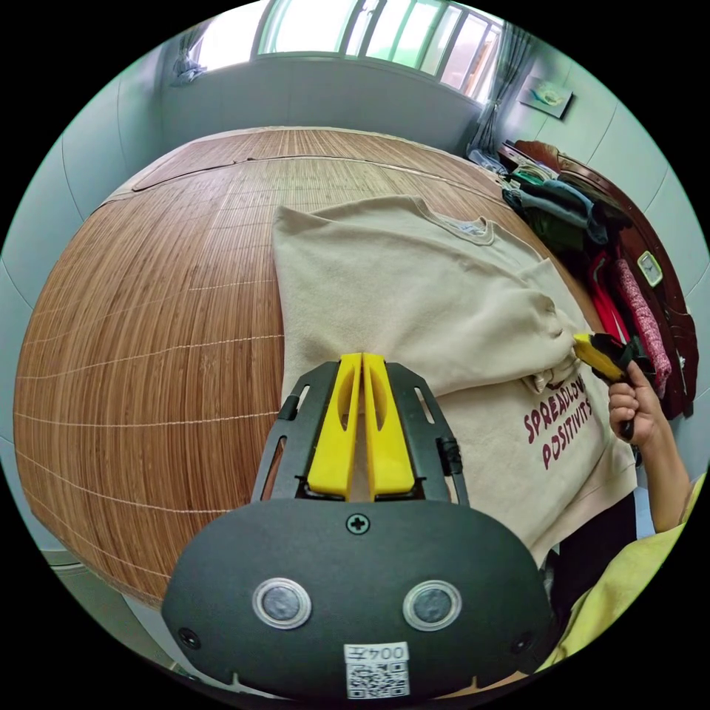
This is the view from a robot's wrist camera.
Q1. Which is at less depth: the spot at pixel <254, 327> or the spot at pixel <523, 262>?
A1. spot at pixel <254, 327>

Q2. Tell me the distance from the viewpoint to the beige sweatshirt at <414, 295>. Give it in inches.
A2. 8.5

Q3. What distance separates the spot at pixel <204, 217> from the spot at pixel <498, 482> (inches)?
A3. 20.2

